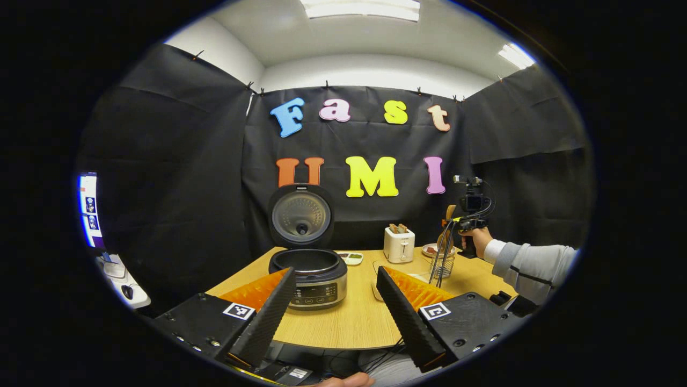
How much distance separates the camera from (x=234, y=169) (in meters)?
0.93

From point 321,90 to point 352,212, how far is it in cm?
103.7

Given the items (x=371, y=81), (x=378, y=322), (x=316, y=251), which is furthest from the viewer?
(x=371, y=81)

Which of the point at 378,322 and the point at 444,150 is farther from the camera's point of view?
the point at 444,150

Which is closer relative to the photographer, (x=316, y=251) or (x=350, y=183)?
(x=316, y=251)

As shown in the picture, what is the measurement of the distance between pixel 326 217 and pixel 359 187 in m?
0.53

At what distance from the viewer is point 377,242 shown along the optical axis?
1.00m

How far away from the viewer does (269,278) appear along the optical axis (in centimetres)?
11.5

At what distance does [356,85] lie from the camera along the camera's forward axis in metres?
1.11

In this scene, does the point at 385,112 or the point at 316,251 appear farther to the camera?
the point at 385,112

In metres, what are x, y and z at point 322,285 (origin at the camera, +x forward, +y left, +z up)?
(0.344, 0.045, -0.231)

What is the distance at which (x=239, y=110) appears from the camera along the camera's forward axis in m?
0.91

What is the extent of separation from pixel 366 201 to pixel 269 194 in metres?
0.61

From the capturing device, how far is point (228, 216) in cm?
87.2

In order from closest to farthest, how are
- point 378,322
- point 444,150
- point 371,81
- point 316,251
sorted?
1. point 378,322
2. point 316,251
3. point 444,150
4. point 371,81

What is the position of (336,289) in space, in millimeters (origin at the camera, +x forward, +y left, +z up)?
(361, 12, -257)

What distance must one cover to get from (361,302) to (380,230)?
2.081 feet

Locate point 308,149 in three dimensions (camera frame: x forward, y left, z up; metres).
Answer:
(1.043, 0.211, 0.338)

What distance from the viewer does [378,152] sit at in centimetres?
103.1

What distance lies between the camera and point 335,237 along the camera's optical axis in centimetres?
99.8

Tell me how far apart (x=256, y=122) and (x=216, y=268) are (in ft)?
3.70

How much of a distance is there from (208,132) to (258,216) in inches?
27.51

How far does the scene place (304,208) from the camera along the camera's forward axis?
0.53 metres
